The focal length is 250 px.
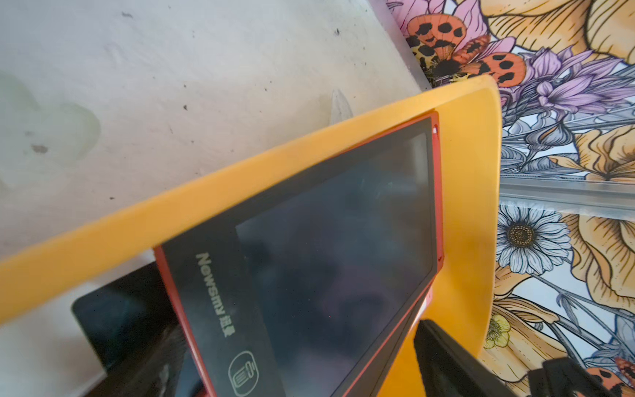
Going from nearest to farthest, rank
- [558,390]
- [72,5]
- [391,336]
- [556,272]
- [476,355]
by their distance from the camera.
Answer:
[72,5], [558,390], [391,336], [476,355], [556,272]

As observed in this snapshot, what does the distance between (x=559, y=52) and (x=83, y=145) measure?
0.357 meters

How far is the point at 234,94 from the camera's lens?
0.123 metres

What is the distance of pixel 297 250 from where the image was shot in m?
0.121

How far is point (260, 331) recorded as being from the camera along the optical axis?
4.32 inches

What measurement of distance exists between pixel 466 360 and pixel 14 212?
15.0cm

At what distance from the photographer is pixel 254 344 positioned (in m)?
0.108

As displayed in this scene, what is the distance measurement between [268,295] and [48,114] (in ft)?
0.339

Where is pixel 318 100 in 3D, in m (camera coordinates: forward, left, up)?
(0.163, 0.000, 0.061)

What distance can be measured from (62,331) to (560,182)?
0.604 m

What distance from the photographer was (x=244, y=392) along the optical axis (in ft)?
0.349

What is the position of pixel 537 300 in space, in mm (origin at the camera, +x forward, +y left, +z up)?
(435, -366, -159)

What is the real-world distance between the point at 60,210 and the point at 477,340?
1.126 ft

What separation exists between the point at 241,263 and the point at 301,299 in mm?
42

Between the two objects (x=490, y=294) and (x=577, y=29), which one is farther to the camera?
(x=490, y=294)

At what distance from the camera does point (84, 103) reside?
85mm

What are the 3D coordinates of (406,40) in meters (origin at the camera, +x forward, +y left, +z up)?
(0.270, -0.095, 0.159)

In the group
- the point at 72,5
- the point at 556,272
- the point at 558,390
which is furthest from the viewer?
the point at 556,272

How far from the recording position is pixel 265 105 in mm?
136

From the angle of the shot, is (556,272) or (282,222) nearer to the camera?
(282,222)

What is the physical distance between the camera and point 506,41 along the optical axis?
240mm

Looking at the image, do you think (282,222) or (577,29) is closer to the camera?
(282,222)

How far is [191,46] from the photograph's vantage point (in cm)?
10.7
